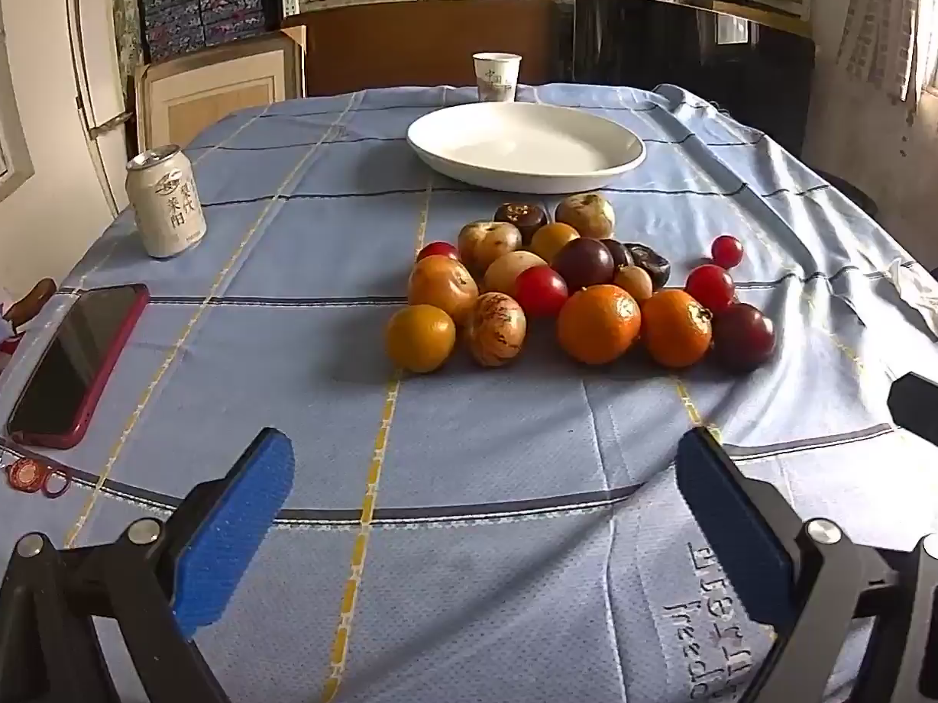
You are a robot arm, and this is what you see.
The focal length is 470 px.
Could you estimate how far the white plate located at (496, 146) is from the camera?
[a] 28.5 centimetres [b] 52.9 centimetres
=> [b]
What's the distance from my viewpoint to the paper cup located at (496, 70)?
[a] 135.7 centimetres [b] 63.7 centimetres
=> [b]
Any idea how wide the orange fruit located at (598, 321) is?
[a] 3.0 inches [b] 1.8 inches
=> [b]
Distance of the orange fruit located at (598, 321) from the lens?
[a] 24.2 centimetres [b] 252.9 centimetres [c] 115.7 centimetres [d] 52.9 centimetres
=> [a]
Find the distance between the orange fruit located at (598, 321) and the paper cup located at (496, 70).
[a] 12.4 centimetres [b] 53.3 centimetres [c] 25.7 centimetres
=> [b]
